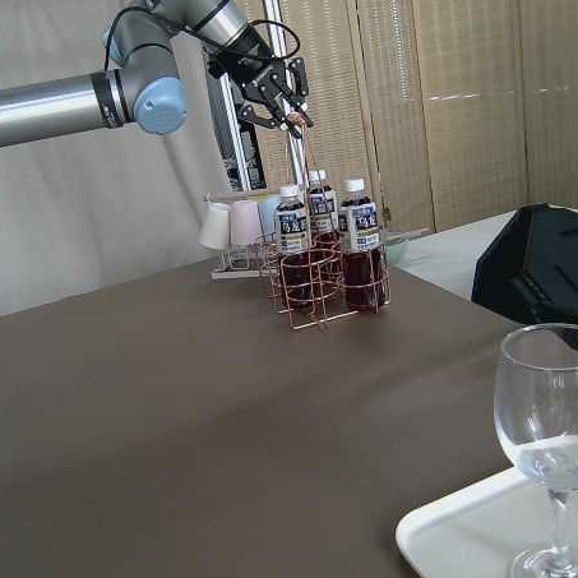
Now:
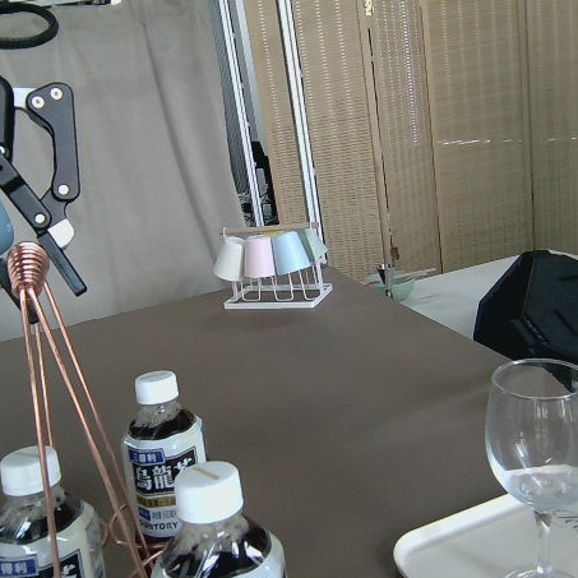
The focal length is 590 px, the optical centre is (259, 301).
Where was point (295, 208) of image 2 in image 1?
[282, 171]
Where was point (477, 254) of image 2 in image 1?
[471, 212]
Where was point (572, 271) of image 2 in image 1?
[572, 225]
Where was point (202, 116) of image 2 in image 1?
[181, 78]
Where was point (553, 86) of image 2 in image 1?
[545, 33]
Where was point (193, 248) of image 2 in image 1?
[179, 217]
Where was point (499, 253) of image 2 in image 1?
[493, 209]
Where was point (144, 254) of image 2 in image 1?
[129, 225]
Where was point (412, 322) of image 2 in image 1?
[407, 285]
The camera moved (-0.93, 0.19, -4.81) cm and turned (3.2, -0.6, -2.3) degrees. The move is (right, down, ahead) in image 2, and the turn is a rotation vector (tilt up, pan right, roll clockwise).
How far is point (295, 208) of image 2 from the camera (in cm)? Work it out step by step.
Same point in image 1: (282, 171)
Lens distortion: small
Corrected for the turn = (282, 171) rotated by (-3.2, 0.6, 2.3) degrees = (292, 206)
Parallax in x = 292 - 295 = -3 px, too small to triangulate
Estimated depth ~ 212.0 cm
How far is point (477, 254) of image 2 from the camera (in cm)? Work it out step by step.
Same point in image 1: (471, 212)
Lens distortion: small
Corrected for the turn = (471, 212) rotated by (-3.2, 0.6, 2.3) degrees = (479, 254)
Parallax in x = 479 - 477 = 2 px, too small to triangulate
Estimated depth ~ 240.0 cm
